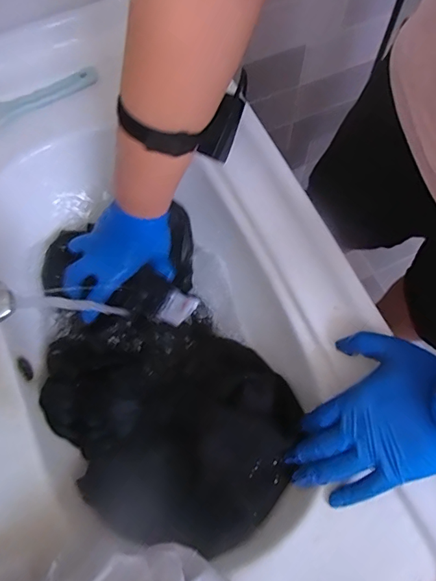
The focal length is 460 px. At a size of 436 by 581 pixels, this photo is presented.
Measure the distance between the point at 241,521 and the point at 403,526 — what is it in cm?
15.1

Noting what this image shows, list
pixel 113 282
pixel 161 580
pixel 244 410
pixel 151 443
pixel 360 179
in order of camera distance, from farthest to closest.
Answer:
1. pixel 360 179
2. pixel 113 282
3. pixel 151 443
4. pixel 244 410
5. pixel 161 580

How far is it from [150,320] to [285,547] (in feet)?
0.965

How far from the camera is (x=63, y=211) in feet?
2.083

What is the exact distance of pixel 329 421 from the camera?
0.429 metres

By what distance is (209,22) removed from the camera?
0.357 m

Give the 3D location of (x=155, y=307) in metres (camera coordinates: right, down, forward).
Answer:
(-0.080, 0.021, 0.583)

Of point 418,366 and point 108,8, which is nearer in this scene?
point 418,366

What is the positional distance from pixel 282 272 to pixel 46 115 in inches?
15.12

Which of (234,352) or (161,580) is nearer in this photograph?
(161,580)

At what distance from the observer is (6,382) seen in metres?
0.488

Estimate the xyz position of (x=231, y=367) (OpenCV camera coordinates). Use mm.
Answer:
(16, 95, 561)

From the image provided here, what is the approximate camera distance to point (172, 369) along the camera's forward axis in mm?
559

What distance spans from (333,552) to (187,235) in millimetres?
405

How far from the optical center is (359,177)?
84.1 cm

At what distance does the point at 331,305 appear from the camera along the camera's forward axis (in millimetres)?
490

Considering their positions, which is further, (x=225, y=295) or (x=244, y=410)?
(x=225, y=295)

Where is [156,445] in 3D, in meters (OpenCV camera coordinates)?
(-0.069, 0.174, 0.510)

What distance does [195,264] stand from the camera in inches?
24.43

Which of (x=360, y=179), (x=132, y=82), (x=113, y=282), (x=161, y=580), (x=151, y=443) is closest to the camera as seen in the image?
(x=161, y=580)

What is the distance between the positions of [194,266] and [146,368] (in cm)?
15.4

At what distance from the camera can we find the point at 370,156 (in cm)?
82.3

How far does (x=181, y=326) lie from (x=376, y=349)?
0.245 m
